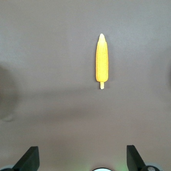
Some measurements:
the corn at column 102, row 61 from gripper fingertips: 43.8 centimetres
